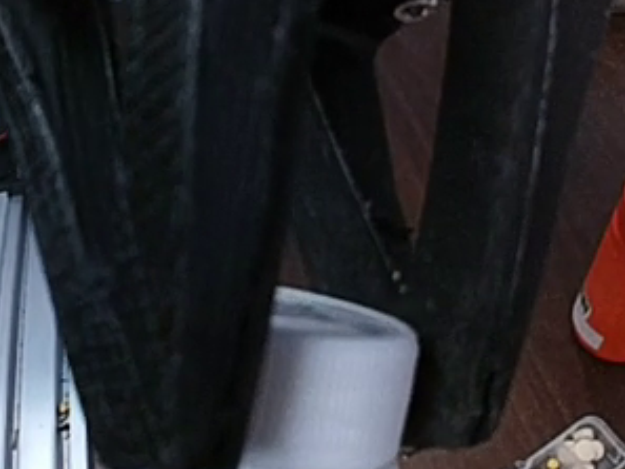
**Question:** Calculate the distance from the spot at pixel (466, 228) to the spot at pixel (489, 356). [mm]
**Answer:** It comes to 12 millimeters.

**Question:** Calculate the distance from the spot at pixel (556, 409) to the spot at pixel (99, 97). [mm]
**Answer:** It comes to 352 millimeters.

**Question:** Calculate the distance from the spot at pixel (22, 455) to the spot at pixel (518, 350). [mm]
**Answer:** It comes to 350 millimeters.

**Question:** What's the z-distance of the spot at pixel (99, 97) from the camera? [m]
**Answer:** The camera is 0.067 meters from the spot at pixel (99, 97).

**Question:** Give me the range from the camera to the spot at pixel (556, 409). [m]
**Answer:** I'd say 0.365 meters.

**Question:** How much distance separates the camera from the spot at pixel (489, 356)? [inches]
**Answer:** Close to 2.5 inches.

